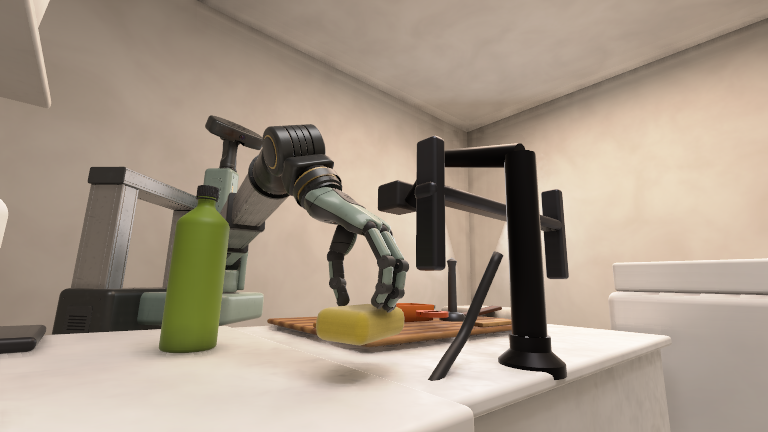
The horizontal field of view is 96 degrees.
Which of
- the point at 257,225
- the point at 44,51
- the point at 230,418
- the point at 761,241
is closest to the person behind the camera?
the point at 230,418

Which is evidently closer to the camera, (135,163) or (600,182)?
(135,163)

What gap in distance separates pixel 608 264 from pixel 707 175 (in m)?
0.83

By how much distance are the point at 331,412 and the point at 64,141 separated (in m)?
2.06

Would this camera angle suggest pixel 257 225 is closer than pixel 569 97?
Yes

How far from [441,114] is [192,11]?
7.237 ft

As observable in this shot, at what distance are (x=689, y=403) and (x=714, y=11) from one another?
245.3cm

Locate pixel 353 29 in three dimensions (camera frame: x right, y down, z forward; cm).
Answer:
(-20.5, -125.1, 233.2)

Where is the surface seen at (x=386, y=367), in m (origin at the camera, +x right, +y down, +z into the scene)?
(0.003, 0.199, 0.456)

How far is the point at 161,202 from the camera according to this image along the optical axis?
120.8cm

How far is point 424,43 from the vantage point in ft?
8.04

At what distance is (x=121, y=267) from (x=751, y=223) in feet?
10.27

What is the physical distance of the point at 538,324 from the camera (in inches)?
19.06

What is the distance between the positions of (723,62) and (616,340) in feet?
8.60

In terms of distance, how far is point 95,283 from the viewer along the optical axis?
0.93m

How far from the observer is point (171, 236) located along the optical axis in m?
1.31

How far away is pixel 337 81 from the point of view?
9.012ft

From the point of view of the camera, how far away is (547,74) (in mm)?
2768

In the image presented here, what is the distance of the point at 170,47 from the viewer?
1.99 m

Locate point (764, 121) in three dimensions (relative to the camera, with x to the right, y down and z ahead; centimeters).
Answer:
(229.1, -56.9, 209.3)

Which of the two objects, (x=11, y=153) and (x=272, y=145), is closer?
(x=272, y=145)

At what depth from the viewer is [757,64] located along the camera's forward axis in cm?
215.3

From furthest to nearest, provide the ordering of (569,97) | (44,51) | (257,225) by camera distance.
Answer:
(569,97), (44,51), (257,225)
